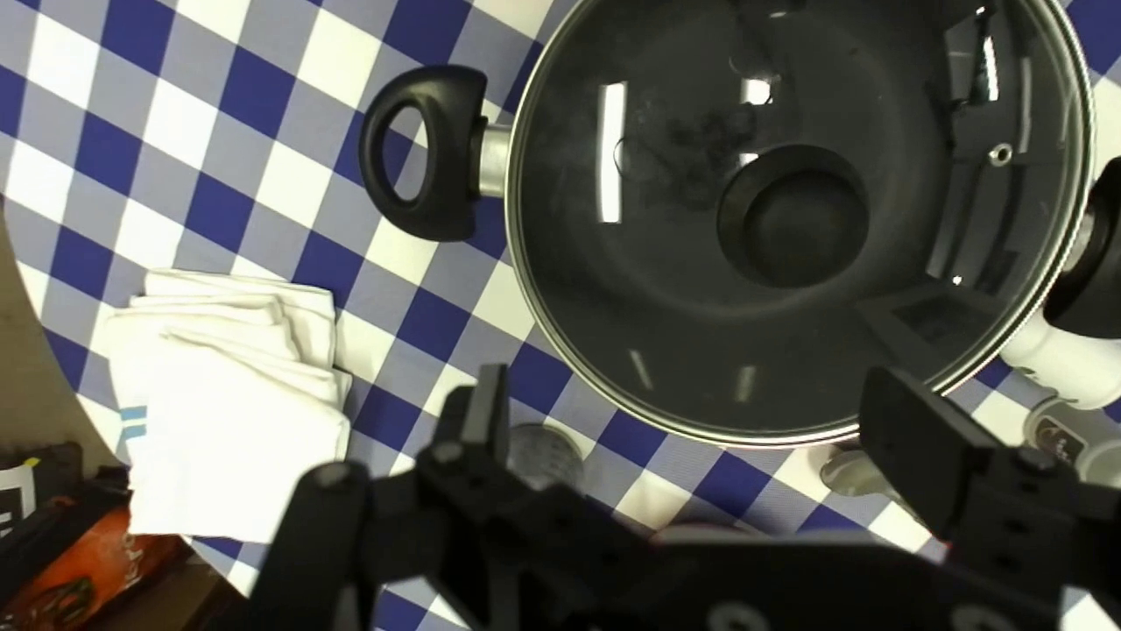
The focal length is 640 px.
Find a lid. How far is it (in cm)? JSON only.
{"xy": [800, 180], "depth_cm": 24.7}
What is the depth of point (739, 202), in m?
0.257
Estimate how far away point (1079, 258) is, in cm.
28.6
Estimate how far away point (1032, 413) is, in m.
0.417
